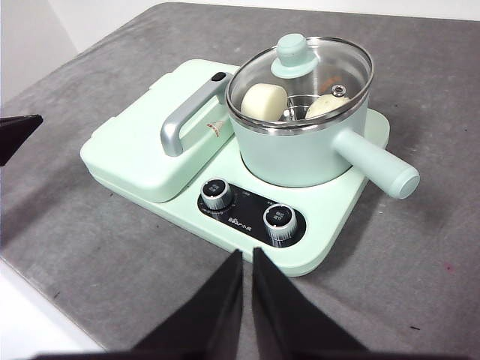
Is the green knob small enough across to fit a 8 cm opening? Yes.
Need depth of the green knob from the camera. Measure in centimeters. A rough figure will do. 33
